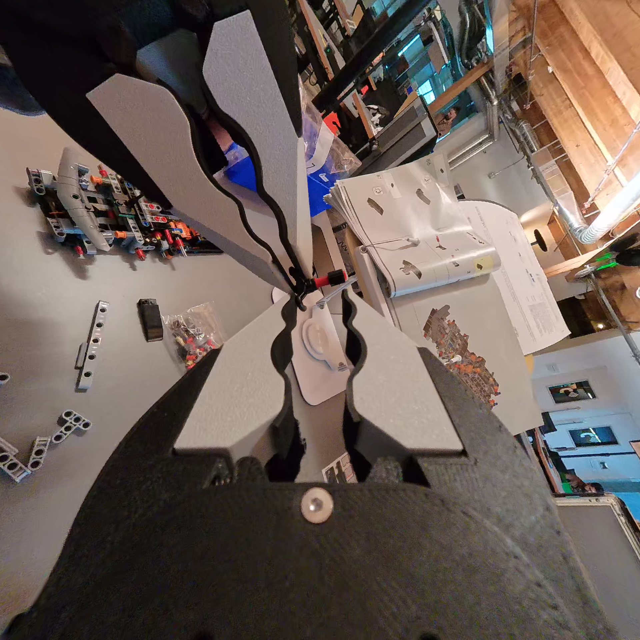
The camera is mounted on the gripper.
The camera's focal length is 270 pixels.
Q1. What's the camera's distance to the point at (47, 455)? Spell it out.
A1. Two hundred ten millimetres

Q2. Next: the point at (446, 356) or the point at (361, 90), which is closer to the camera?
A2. The point at (446, 356)

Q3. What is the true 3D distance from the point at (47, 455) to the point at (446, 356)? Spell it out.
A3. Four hundred forty-nine millimetres

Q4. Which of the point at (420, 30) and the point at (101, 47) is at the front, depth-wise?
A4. The point at (101, 47)

